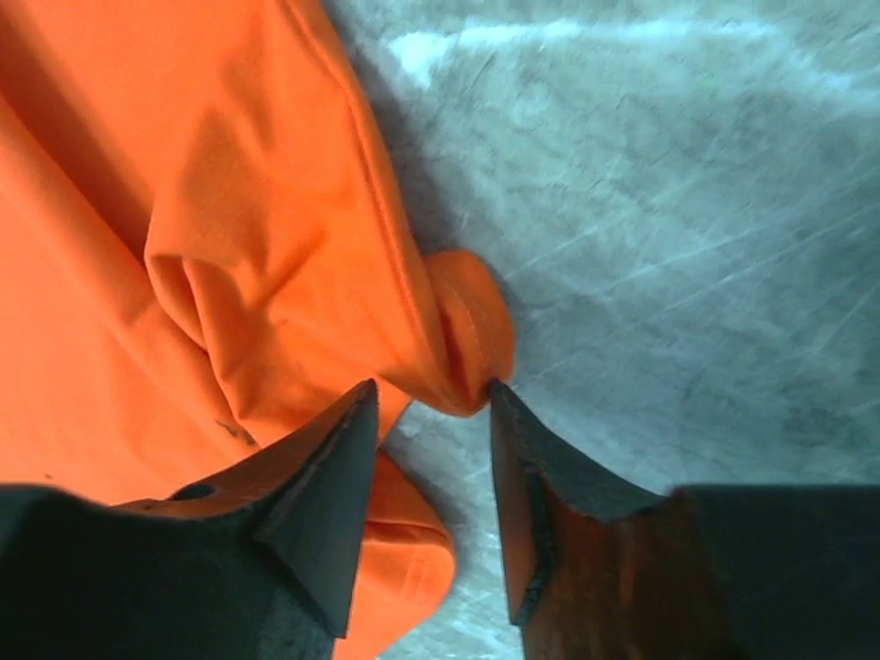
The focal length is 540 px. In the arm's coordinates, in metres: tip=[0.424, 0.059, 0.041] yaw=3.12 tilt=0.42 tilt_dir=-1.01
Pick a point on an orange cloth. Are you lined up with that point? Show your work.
Orange cloth: pixel (212, 264)
Spot straight below the gripper: (431, 393)
Offset right in the image ~ -0.066 m
Offset up in the image ~ 0.030 m
Image right, in the arm's axes = (cos(yaw), sin(yaw)) = (cos(3.12), sin(3.12)) = (-1.000, 0.022)
Image up, in the arm's axes = (-sin(yaw), cos(yaw)) = (-0.022, -1.000)
Move = offset right * image right + offset up * image up = -0.066 * (-1.000, 0.022) + 0.030 * (-0.022, -1.000) = (0.065, -0.031) m
Goal = tip + move = (0.424, 0.059) + (0.065, -0.031) = (0.489, 0.028) m
Length of the move = sqrt(0.065**2 + (-0.031)**2) = 0.072 m
Lined up (within 0.02 m)? 0.072 >= 0.02, so no
